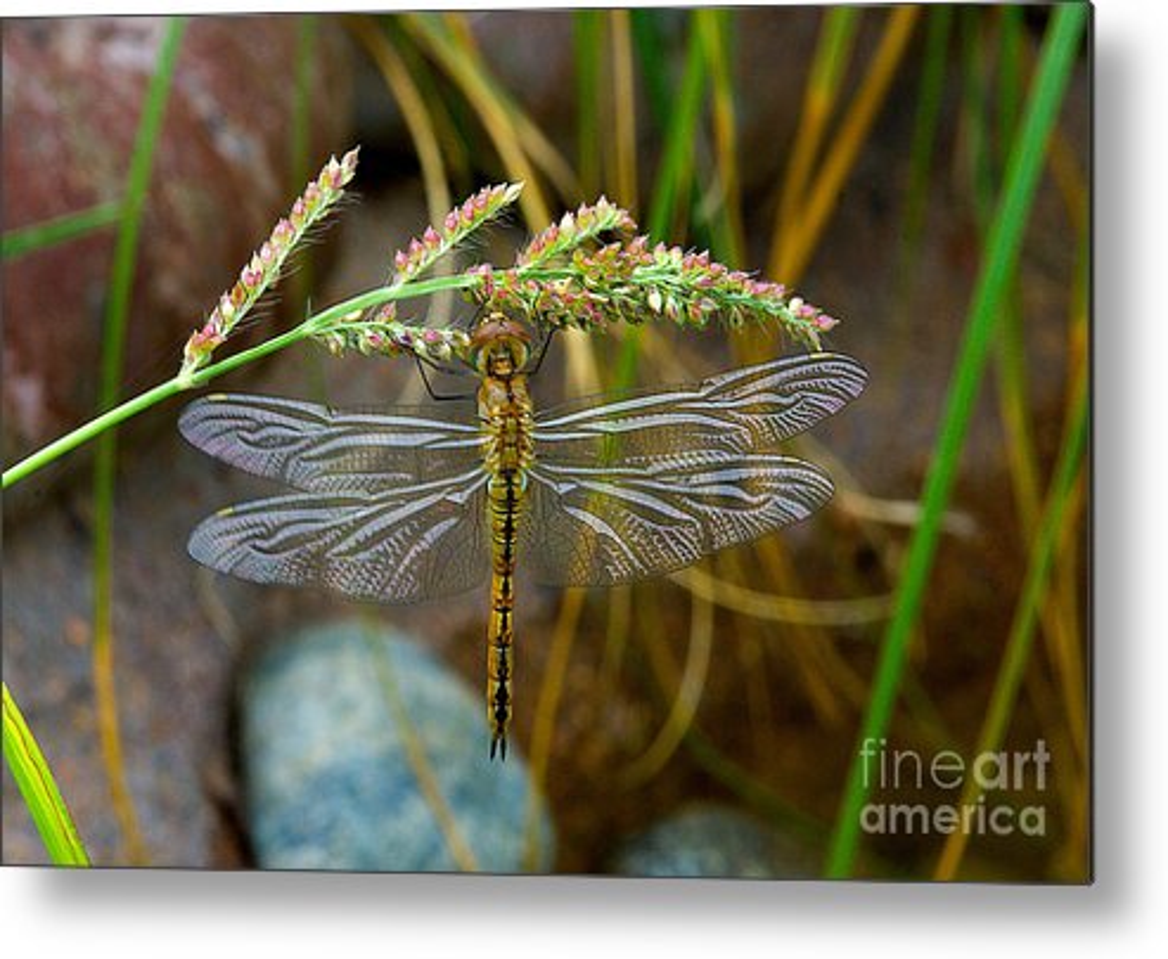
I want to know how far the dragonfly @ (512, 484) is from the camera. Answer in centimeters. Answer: 29.4 cm.
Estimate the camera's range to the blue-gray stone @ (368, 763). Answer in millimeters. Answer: 314 mm.
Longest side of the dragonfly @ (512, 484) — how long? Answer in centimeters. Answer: 7.7 cm.
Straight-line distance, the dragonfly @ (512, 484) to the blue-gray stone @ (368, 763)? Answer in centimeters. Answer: 4.3 cm.
